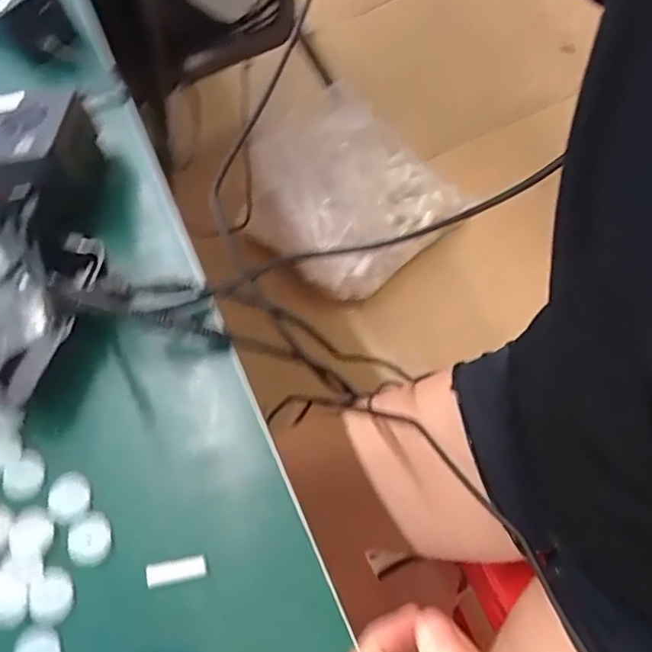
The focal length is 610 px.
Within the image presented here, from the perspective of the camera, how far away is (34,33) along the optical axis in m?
0.495

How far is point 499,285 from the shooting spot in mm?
1211

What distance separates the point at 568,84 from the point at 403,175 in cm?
55.5

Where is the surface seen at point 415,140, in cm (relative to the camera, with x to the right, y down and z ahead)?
(20.4, -42.3, 139.3)

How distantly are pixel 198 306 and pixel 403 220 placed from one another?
2.744ft

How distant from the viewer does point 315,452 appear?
57.7 cm

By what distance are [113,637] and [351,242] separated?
84.8cm

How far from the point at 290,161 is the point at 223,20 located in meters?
0.243

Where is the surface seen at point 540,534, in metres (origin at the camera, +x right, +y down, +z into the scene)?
(0.188, 0.183, 0.534)

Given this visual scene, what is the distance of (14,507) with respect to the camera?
33.8cm

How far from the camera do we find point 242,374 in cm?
37.1

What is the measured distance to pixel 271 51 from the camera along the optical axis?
3.360ft

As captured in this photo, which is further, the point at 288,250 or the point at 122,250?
the point at 288,250

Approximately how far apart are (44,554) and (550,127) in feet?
4.307

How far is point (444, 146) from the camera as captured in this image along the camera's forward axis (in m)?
1.436

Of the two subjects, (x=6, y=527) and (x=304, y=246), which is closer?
(x=6, y=527)

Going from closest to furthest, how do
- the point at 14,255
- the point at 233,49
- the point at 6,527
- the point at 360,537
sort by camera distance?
the point at 6,527 → the point at 14,255 → the point at 360,537 → the point at 233,49

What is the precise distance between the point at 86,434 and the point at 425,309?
89.5cm

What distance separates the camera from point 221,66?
103.3cm

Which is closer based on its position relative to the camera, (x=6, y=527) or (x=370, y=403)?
(x=6, y=527)

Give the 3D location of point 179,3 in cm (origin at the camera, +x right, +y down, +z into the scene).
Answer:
(-21.6, -47.8, 91.2)

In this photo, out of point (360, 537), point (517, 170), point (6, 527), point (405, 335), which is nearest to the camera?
point (6, 527)

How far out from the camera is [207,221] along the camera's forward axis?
103.7cm
